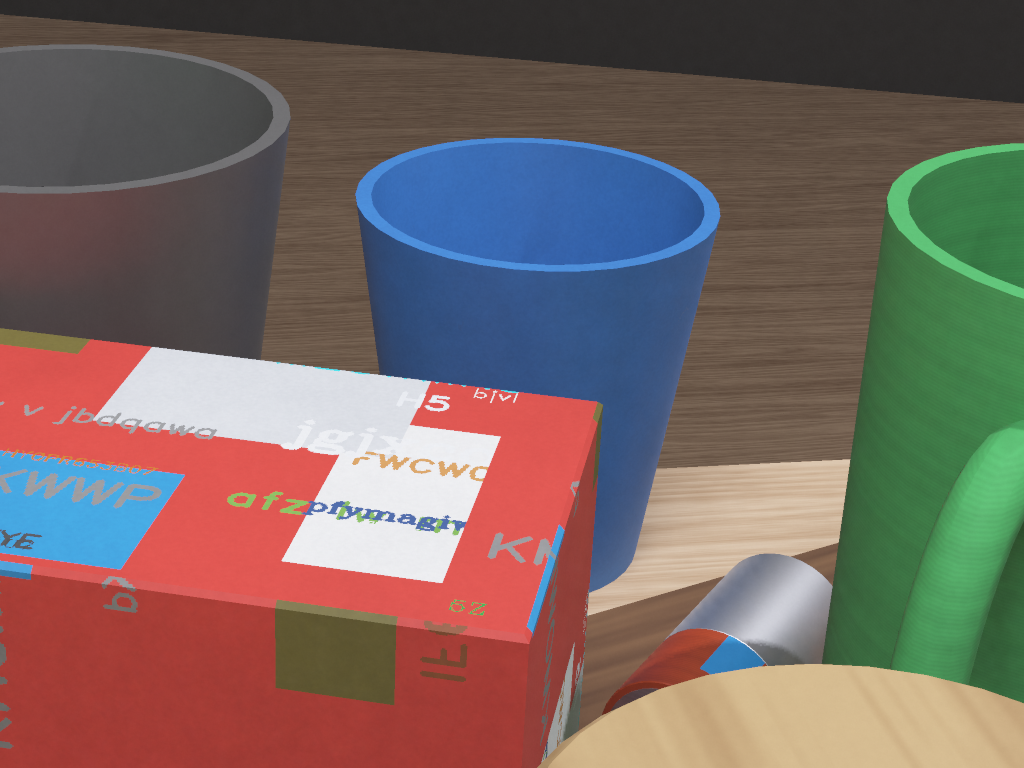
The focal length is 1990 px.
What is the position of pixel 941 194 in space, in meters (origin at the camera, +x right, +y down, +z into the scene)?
(0.067, -0.029, 0.309)

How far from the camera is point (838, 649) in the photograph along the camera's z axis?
1.025ft

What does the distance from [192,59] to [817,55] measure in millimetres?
2930

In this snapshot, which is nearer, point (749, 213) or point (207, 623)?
point (207, 623)

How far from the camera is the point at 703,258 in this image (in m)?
0.376

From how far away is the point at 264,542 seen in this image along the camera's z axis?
26.1 cm

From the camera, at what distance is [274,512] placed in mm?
268

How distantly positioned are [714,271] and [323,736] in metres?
2.294

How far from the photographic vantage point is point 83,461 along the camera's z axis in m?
0.278

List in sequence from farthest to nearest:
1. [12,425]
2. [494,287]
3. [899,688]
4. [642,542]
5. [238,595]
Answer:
[642,542] > [494,287] > [12,425] > [238,595] > [899,688]

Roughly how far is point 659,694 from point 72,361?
0.448 feet

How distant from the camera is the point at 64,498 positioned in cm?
26.9

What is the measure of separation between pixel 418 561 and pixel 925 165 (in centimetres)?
10.5

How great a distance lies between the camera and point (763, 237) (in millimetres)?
2636

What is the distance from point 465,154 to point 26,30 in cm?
304.6

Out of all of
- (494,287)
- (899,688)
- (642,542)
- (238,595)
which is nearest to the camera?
(899,688)

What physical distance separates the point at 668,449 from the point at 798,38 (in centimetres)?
131.5

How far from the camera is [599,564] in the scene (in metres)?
0.400

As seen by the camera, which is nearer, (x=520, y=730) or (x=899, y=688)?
(x=899, y=688)

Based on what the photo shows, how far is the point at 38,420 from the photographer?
0.947ft

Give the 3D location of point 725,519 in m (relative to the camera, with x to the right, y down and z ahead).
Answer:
(0.046, 0.029, 0.432)

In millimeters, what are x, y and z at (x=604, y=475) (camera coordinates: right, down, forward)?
(18, 18, 386)

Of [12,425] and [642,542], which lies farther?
[642,542]
